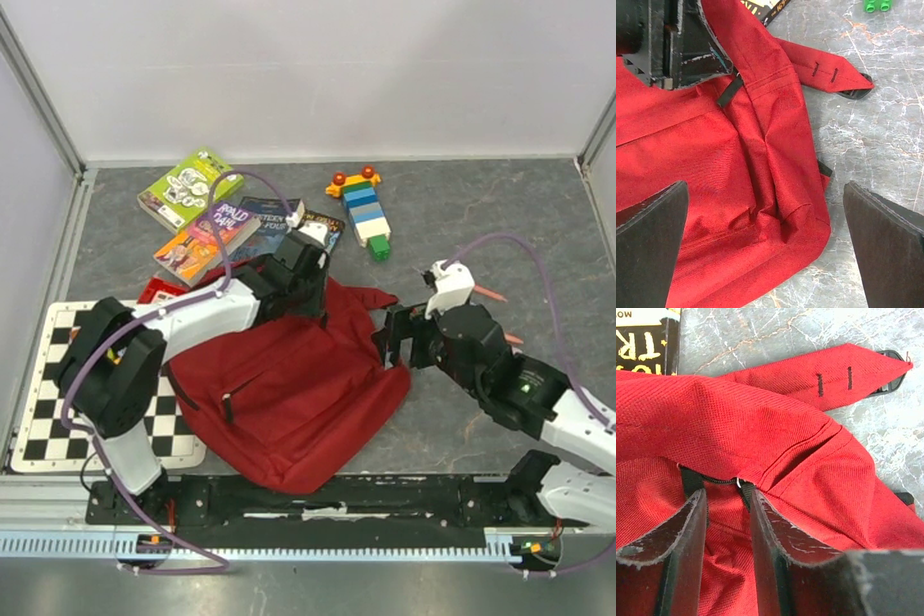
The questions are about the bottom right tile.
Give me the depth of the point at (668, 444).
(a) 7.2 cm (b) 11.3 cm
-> (b)
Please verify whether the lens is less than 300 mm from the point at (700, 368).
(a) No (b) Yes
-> (b)
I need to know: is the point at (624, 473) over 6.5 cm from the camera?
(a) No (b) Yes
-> (b)
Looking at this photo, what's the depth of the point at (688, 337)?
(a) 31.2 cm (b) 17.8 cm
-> (b)
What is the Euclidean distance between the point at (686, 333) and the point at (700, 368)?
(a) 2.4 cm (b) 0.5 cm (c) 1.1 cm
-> (a)
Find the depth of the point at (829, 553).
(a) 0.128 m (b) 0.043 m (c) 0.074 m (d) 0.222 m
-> (c)
